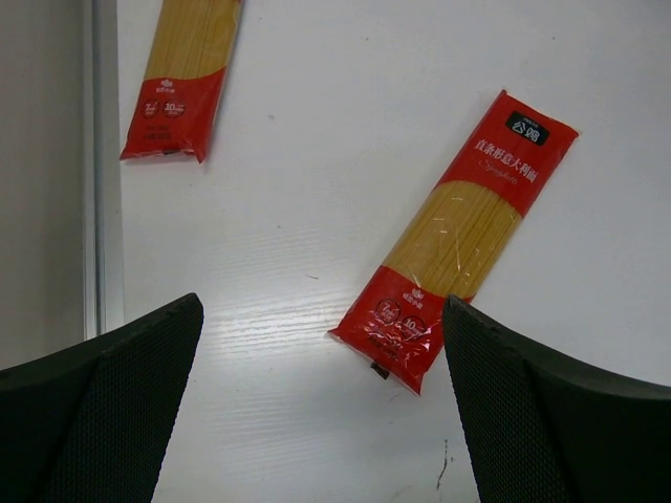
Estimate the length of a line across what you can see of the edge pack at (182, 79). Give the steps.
Physical size ≈ 7.4 cm
Edges: (146, 70), (221, 89)
Size in the image = sqrt((221 - 146)^2 + (89 - 70)^2) = 77 px
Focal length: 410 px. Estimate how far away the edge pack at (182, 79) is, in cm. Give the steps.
Depth = focal length * physical size / size in the image = 410 * 7.4 / 77 = 39.4 cm
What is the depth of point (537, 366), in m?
0.082
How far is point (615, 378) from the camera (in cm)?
7.5
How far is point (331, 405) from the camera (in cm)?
35.3
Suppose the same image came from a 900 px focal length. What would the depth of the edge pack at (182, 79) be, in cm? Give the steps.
Depth = focal length * physical size / size in the image = 900 * 7.4 / 77 = 86.5 cm
